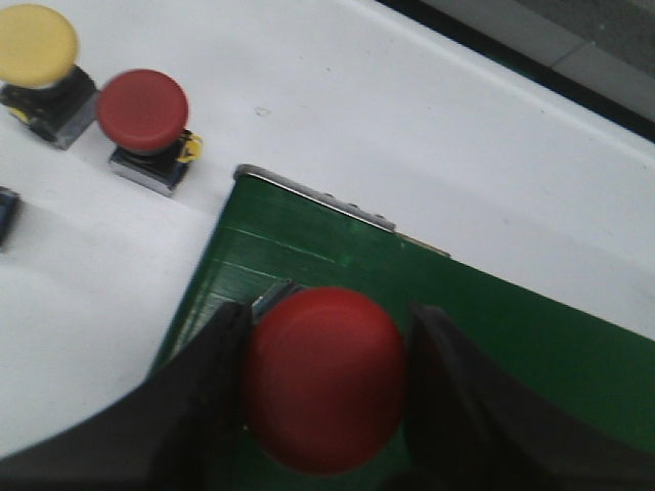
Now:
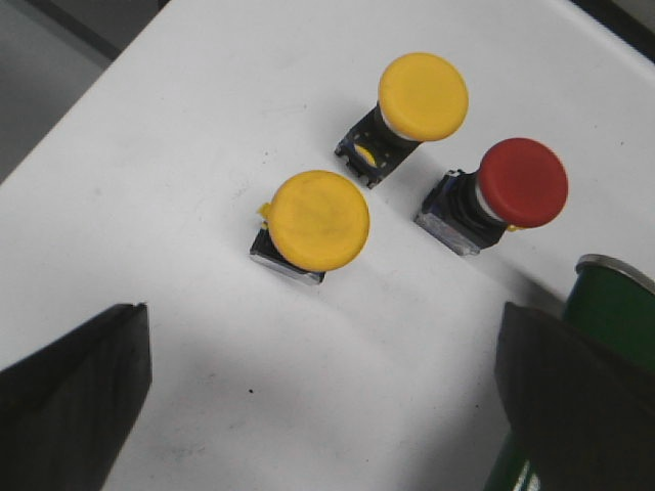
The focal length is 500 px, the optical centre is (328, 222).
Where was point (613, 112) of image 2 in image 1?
[315, 44]
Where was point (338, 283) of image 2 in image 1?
[35, 247]
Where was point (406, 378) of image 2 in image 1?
[122, 321]
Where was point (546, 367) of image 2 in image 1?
on the gripper
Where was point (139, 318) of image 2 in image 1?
on the gripper
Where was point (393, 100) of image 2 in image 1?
out of view
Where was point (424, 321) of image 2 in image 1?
[136, 265]
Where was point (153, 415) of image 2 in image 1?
out of view
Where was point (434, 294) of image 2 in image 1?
[145, 238]
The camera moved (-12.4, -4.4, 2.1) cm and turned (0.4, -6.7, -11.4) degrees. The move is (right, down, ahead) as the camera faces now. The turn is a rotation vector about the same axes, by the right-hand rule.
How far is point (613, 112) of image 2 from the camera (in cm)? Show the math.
Match in image 1: (315, 44)
Lens distortion: small
With the camera's turn undone = (315, 44) rotated by (-0.4, 6.7, 11.4) degrees = (409, 53)
Disparity in x = 409 - 613 = -204 px
Pixels from centre = 409 - 328 = 81 px
Depth = (focal length · move right - pixels from centre · move ahead) / disparity = (500 · (-12.4) - 81 · 2.1) / (-204) = (-6200 - 170.1) / (-204) = -6370.1 / (-204) = 31.2 cm
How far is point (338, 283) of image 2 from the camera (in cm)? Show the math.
Match in image 1: (35, 247)
Lens distortion: small
With the camera's turn undone = (35, 247) rotated by (-0.4, 6.7, 11.4) degrees = (109, 199)
Disparity in x = 109 - 338 = -229 px
Pixels from centre = 109 - 328 = -219 px
Depth = (focal length · move right - pixels from centre · move ahead) / disparity = (500 · (-12.4) - (-219) · 2.1) / (-229) = (-6200 - (-459.9)) / (-229) = -5740.1 / (-229) = 25.1 cm
